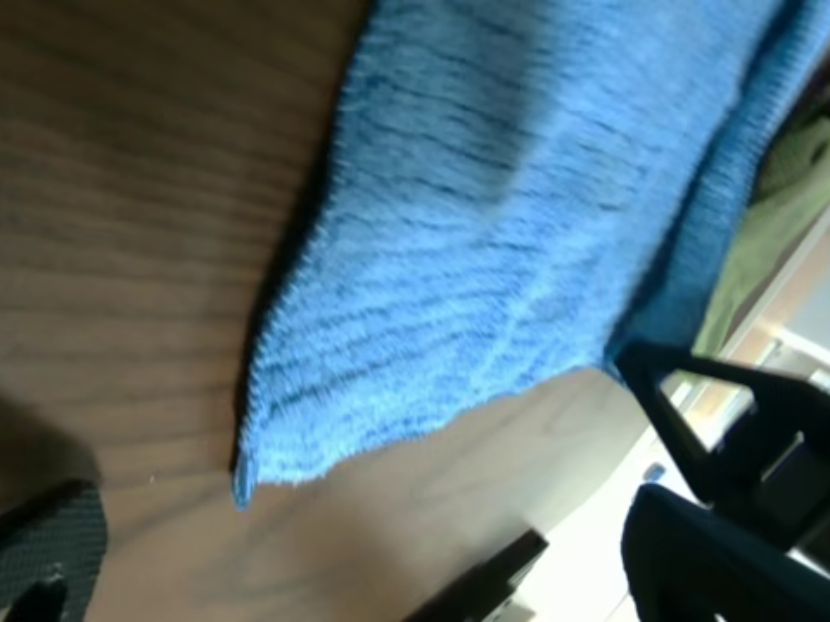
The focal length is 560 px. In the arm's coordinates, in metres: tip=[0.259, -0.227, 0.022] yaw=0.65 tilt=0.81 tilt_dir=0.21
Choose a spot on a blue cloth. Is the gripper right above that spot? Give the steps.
Blue cloth: pixel (555, 123)
Going straight down, the gripper lands at: (242, 398)
Error right in the image: about 0.095 m
Error up in the image: about 0.029 m
Image right, in the arm's axes = (cos(yaw), sin(yaw)) = (cos(0.65), sin(0.65)) = (0.796, 0.605)
Image up, in the arm's axes = (-sin(yaw), cos(yaw)) = (-0.605, 0.796)
Move = error right * image right + error up * image up = 0.095 * (0.796, 0.605) + 0.029 * (-0.605, 0.796) = (0.058, 0.081) m
Goal = tip + move = (0.259, -0.227) + (0.058, 0.081) = (0.317, -0.146) m
Length of the move = sqrt(0.058^2 + 0.081^2) = 0.100 m
Lined up (within 0.02 m)? 0.100 >= 0.02, so no
